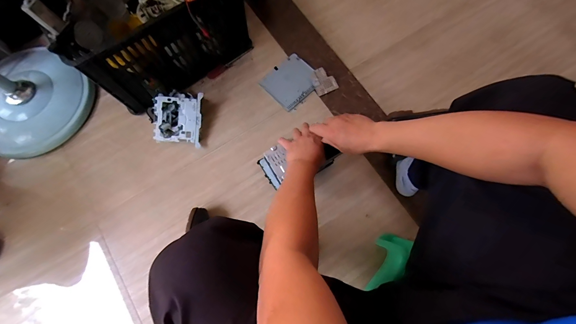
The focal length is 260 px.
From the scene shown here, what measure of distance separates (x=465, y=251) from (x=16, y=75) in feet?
4.390

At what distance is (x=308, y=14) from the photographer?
107.4 centimetres

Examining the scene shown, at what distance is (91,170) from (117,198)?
0.446 ft

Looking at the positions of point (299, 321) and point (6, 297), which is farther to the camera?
point (6, 297)

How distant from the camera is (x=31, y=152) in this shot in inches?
33.84

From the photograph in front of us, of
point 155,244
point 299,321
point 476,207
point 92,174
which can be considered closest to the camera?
point 299,321

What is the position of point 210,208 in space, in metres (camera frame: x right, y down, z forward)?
(-0.235, 0.141, 0.799)

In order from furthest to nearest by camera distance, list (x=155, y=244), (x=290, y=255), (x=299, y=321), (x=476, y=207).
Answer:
(x=155, y=244) → (x=476, y=207) → (x=290, y=255) → (x=299, y=321)

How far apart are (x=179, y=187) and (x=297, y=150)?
44.7cm

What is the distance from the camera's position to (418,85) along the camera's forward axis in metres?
0.970

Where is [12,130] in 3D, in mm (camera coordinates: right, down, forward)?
(-900, -104, 859)

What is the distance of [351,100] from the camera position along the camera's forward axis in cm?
90.7

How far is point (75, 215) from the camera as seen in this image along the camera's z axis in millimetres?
825

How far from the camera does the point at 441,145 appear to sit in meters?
0.381

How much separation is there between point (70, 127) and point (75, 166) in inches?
5.14

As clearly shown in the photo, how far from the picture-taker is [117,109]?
888 millimetres

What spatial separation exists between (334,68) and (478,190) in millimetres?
654

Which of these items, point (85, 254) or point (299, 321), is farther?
point (85, 254)

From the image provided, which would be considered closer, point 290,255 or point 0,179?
point 290,255

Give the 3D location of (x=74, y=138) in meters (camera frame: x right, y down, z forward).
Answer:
(-0.713, -0.079, 0.880)

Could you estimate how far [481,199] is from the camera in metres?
0.410

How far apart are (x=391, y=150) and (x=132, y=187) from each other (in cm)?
77.7

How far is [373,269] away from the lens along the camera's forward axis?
78.7 cm
